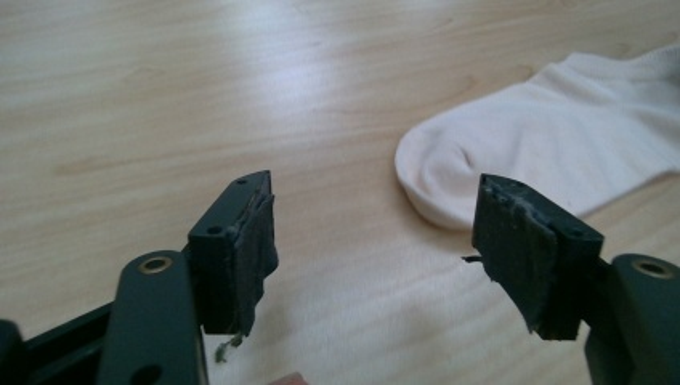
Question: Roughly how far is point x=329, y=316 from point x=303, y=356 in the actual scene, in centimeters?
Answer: 1.5 centimeters

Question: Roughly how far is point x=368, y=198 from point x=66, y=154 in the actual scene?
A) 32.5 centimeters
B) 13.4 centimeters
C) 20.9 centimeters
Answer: B

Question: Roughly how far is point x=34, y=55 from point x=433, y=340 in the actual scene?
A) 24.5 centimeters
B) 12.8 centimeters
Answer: A

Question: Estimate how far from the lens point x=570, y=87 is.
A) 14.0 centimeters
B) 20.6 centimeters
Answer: B

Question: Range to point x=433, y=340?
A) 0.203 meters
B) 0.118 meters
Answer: B

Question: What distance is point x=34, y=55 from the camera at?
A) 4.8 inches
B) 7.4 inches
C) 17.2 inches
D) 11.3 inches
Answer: B

